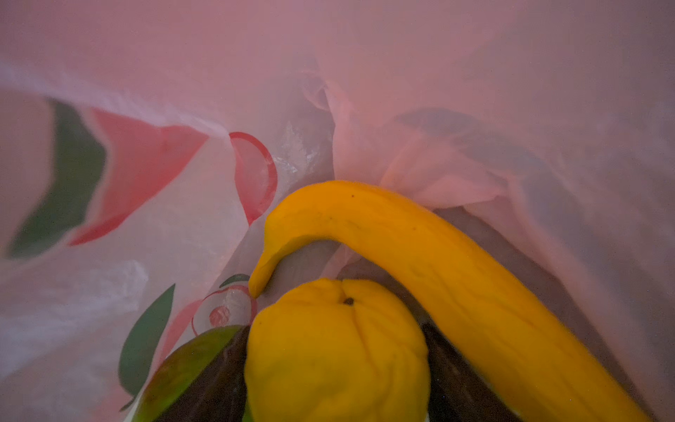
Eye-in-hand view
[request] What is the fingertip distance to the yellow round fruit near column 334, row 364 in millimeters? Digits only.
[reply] 31
